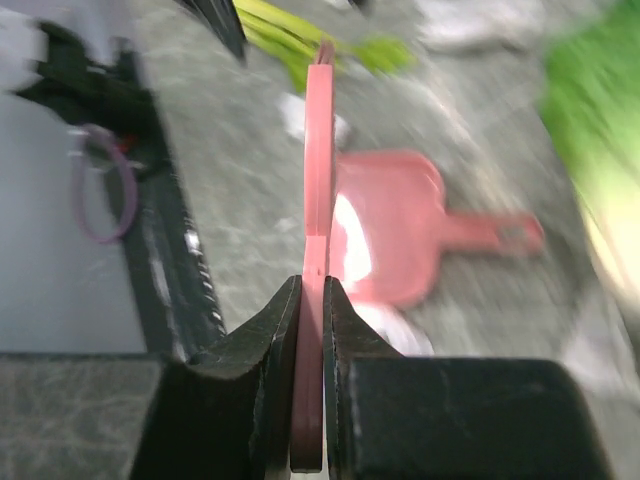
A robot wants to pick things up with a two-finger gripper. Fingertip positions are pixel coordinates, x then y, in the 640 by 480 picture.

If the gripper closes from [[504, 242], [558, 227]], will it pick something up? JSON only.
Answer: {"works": true}

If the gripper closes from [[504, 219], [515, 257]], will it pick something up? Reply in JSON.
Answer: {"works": false, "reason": "slips"}

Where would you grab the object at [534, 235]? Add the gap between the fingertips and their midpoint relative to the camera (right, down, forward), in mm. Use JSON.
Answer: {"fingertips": [[512, 241], [550, 226]], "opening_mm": 31, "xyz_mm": [167, -3, 322]}

